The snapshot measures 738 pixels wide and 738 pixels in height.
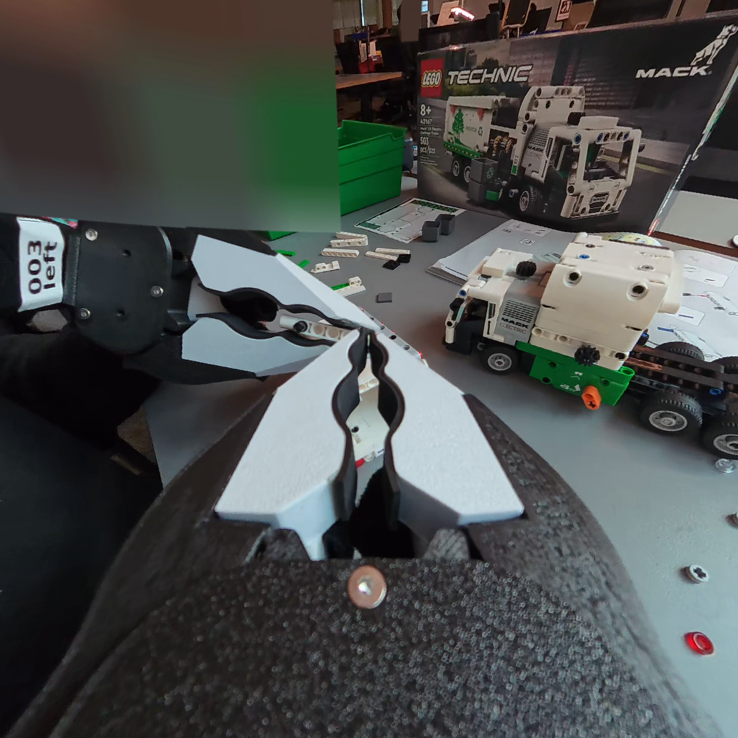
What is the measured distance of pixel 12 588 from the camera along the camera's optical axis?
15.8 cm

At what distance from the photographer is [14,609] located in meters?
0.154

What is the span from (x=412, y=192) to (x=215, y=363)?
1.886ft

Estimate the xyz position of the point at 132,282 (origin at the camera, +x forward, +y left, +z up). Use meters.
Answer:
(0.161, 0.119, 0.044)

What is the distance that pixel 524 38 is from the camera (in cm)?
35.5

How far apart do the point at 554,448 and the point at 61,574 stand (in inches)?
12.00

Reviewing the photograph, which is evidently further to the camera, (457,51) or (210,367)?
(457,51)

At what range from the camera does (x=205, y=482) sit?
7.1cm

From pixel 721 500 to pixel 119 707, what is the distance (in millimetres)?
275

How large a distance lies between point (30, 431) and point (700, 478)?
43.0 cm

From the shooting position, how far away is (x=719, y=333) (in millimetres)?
263

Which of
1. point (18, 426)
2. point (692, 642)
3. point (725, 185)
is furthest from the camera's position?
point (725, 185)

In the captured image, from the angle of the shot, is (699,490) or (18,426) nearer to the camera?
(699,490)

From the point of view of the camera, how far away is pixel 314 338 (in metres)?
0.169

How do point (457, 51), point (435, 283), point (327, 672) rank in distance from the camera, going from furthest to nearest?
point (457, 51)
point (435, 283)
point (327, 672)

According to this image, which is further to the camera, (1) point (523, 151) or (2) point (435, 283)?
(1) point (523, 151)

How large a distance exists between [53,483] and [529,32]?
699.6 cm

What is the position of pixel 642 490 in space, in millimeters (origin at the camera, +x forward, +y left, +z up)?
(190, -164, -73)

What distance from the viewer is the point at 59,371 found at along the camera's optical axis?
25.9cm

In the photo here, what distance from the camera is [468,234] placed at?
1.492 ft

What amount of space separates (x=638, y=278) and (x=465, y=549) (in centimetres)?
19.5

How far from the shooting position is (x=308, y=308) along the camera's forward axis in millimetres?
158

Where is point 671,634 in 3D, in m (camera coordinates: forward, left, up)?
(0.146, -0.139, -0.122)
